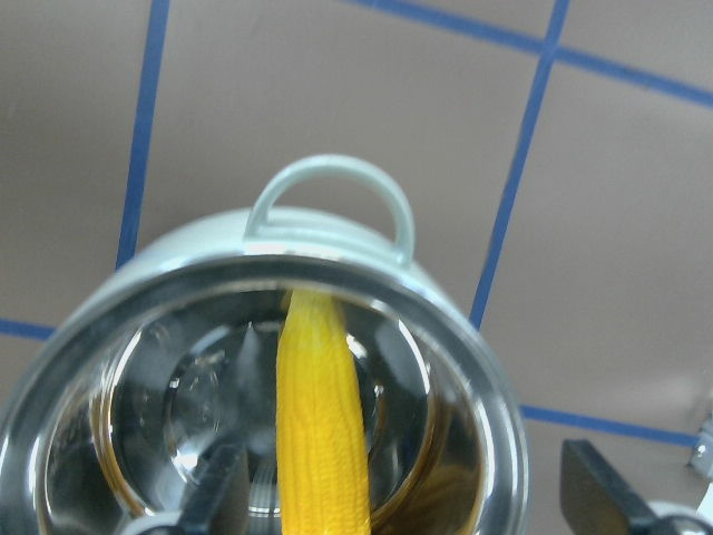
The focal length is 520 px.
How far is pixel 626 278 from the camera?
0.367 metres

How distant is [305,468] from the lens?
264mm

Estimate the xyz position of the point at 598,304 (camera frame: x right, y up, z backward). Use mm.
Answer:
(170, -27, -369)

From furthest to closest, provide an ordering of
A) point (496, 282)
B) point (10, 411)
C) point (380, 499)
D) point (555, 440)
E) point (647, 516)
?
point (555, 440) > point (496, 282) > point (380, 499) > point (10, 411) > point (647, 516)

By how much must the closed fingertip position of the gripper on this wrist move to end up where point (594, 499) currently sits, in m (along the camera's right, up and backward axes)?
(0.044, 0.002, 0.036)

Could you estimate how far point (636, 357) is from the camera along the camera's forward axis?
383mm

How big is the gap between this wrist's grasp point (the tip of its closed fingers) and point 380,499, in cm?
17.8

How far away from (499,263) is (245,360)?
0.179 m

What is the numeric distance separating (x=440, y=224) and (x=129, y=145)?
0.197 m

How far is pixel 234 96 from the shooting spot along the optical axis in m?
0.305

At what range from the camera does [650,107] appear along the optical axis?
34.1cm

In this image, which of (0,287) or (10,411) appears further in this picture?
(0,287)

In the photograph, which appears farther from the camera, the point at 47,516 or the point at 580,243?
the point at 580,243

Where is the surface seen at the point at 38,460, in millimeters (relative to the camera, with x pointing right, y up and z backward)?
(-133, -80, -211)

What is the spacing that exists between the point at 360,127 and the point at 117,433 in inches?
8.91

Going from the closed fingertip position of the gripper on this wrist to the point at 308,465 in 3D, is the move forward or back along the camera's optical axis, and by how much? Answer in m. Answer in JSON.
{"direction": "forward", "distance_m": 0.104}

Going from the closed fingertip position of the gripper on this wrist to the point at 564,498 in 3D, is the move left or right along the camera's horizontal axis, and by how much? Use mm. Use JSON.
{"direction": "right", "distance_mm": 45}

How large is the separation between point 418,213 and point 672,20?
0.205 metres

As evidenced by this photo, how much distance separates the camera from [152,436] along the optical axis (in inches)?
11.75

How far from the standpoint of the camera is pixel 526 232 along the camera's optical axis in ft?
1.145

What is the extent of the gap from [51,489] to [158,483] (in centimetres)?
8.3

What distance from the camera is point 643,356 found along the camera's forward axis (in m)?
0.383

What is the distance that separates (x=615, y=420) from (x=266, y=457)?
26.3 cm

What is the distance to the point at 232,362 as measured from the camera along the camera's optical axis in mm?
298

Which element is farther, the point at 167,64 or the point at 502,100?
the point at 502,100

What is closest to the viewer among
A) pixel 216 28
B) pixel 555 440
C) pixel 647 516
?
pixel 647 516

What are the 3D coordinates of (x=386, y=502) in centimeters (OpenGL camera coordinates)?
(1.5, -14.4, -31.5)
